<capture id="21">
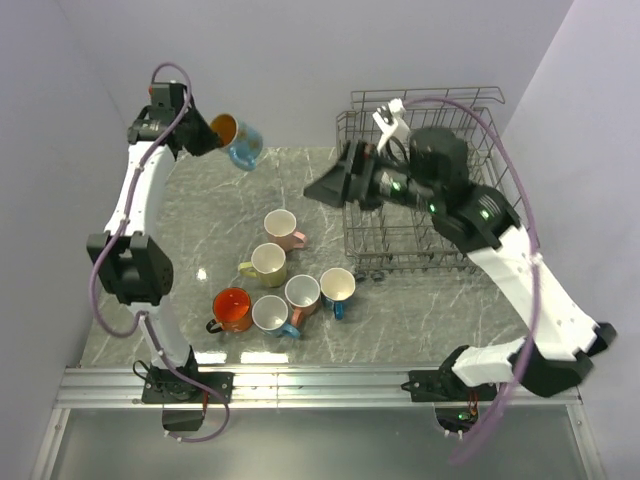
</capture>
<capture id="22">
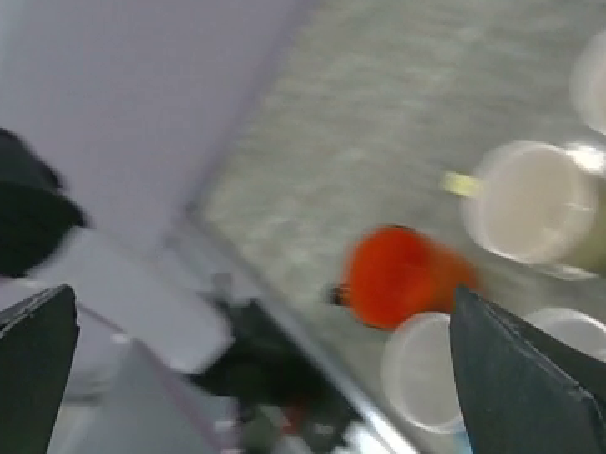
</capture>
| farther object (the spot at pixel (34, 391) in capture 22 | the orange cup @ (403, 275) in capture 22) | the orange cup @ (403, 275) in capture 22 |
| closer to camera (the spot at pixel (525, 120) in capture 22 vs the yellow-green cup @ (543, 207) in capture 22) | the yellow-green cup @ (543, 207) in capture 22 |
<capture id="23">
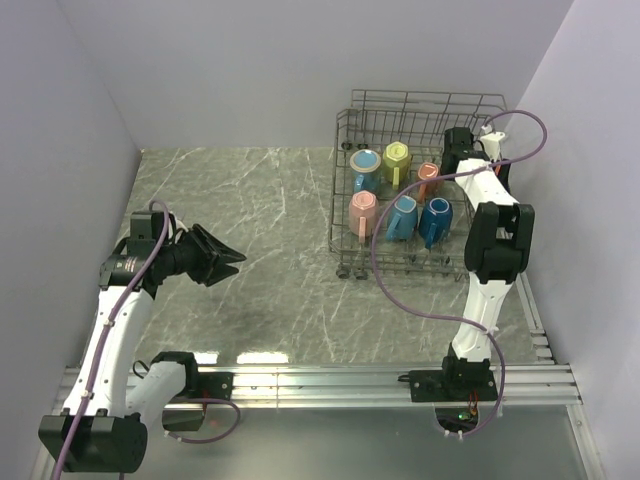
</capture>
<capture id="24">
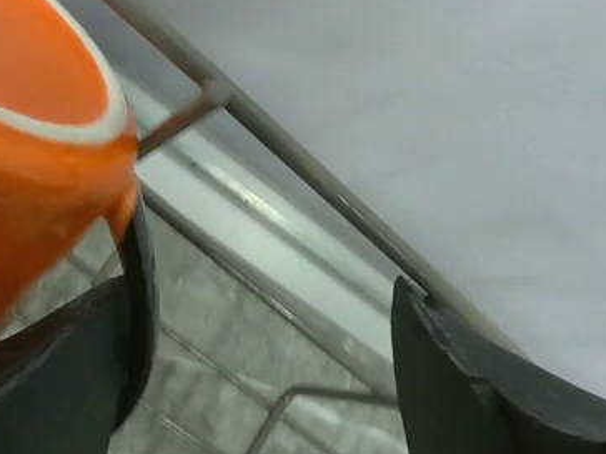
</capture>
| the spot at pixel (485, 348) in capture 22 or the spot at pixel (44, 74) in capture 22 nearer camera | the spot at pixel (485, 348) in capture 22 |
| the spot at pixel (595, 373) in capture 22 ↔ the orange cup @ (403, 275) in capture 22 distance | 48.5 cm |
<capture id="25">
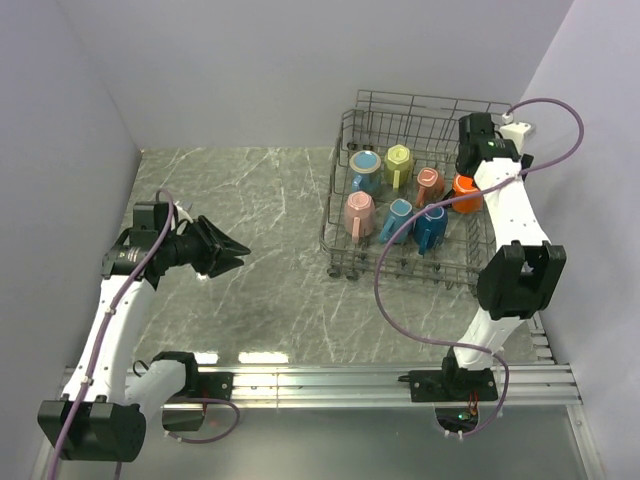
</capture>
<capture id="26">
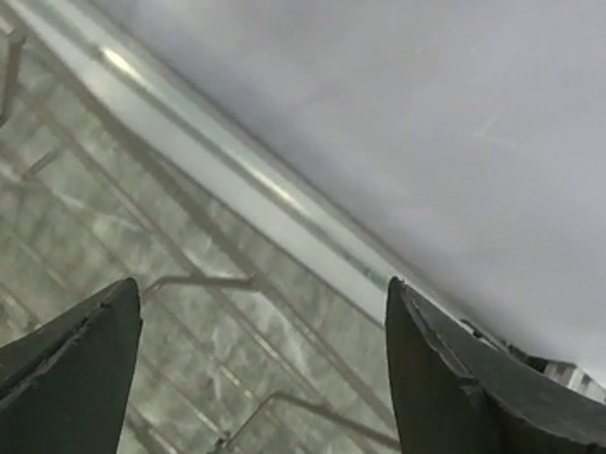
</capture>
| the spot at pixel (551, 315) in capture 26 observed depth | 43.7 cm |
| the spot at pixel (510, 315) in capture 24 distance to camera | 36.0 cm |
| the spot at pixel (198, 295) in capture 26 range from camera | 38.4 cm |
